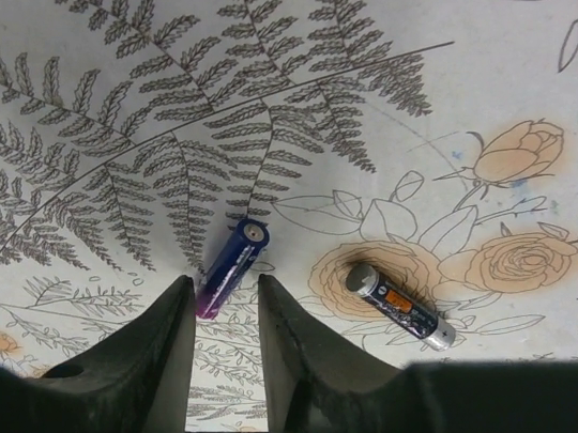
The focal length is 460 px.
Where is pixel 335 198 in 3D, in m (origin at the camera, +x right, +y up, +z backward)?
(0.012, 0.005, -0.128)

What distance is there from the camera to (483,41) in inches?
3.86

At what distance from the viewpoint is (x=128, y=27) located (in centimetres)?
9.8

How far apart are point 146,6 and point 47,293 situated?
0.124 meters

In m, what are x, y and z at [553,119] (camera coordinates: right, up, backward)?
(0.057, 0.021, -0.109)

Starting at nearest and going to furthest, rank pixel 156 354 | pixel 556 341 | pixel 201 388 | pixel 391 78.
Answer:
pixel 156 354 < pixel 391 78 < pixel 556 341 < pixel 201 388

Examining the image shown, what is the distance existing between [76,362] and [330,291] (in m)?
0.094

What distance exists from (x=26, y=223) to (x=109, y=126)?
55 mm

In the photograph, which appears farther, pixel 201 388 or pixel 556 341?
pixel 201 388

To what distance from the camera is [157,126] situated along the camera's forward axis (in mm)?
115

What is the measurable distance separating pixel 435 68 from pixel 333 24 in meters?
0.024

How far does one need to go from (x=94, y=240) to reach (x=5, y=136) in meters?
0.043

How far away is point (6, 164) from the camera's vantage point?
126mm

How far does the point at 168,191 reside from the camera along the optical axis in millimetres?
130

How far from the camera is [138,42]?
3.95 inches

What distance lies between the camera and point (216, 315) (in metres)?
0.171

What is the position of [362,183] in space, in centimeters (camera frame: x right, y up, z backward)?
(1.8, 0.9, -12.4)

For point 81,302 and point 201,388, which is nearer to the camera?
point 81,302

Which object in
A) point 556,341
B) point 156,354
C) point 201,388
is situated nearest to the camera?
point 156,354

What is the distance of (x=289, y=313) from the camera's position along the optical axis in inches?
4.24

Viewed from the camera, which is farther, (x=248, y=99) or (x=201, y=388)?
(x=201, y=388)

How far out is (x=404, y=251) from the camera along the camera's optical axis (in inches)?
5.53

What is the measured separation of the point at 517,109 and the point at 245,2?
6.3 cm
